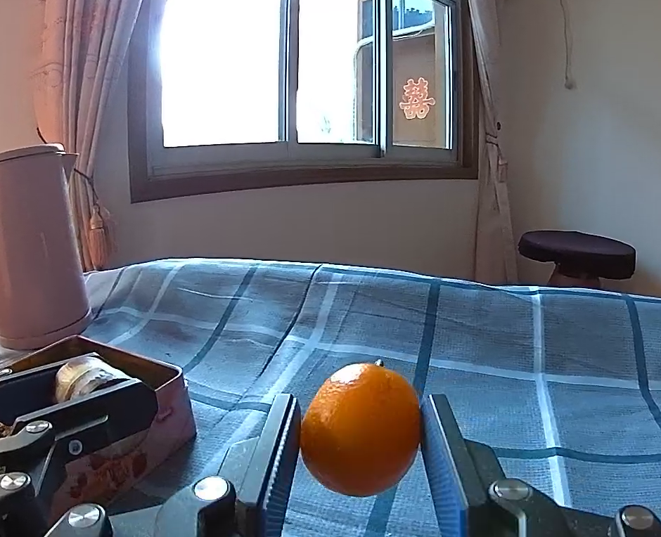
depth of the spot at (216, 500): 7.2cm
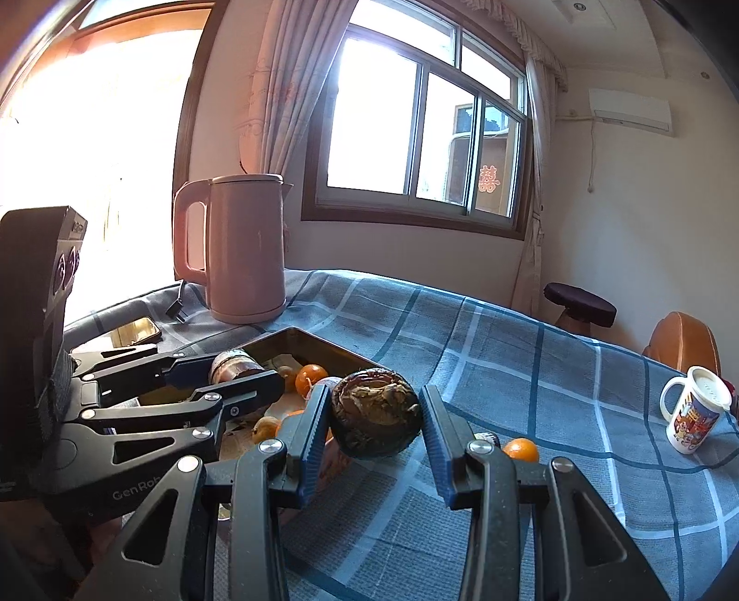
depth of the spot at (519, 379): 32.3cm
